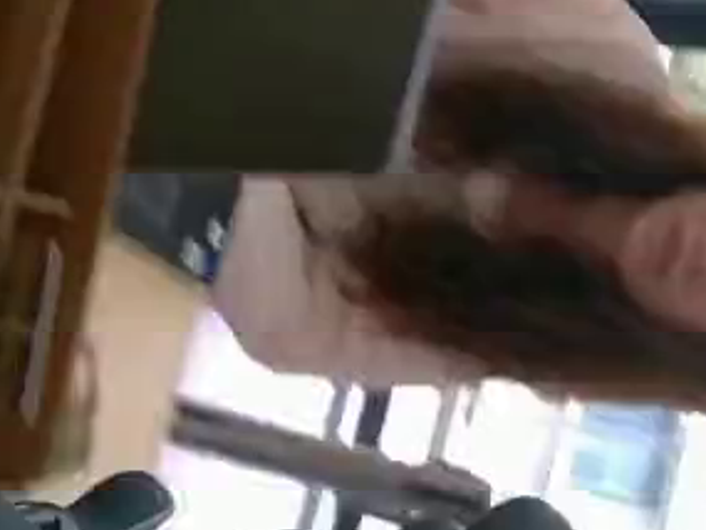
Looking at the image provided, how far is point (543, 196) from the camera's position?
0.959 meters

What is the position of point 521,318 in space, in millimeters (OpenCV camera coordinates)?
(149, 48, 972)

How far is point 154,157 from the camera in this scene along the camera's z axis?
429 mm

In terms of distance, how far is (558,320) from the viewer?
95.8cm

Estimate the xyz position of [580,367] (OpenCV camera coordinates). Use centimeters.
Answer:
(19.8, 9.0, 95.4)

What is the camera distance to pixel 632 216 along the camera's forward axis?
923 millimetres

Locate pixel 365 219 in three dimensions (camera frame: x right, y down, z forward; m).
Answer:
(0.010, -0.044, 1.040)

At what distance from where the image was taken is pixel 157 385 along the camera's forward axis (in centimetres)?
74.6

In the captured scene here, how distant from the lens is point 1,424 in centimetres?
34.9

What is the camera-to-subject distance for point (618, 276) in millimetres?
928

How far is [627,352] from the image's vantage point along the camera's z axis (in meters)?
0.935

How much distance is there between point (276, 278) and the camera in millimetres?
1040

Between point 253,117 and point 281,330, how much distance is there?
2.214ft
